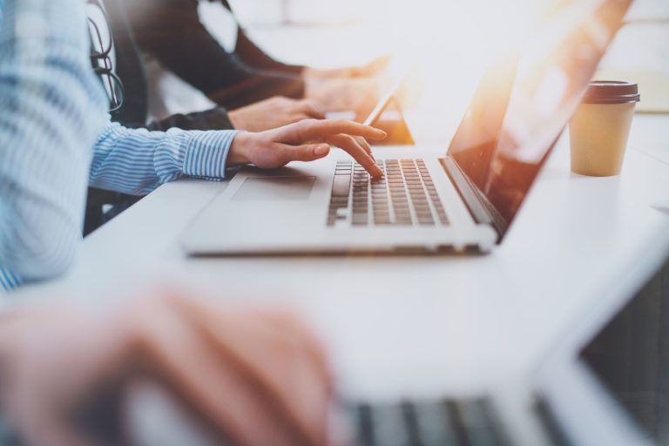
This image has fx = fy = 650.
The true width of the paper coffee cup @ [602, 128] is 7.1 cm.
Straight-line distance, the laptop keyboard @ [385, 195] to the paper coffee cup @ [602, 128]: 29.2 cm.
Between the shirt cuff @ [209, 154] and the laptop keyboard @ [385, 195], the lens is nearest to the laptop keyboard.
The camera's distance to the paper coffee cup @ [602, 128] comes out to 77.1 cm.
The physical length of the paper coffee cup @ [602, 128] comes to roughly 11.7 cm.
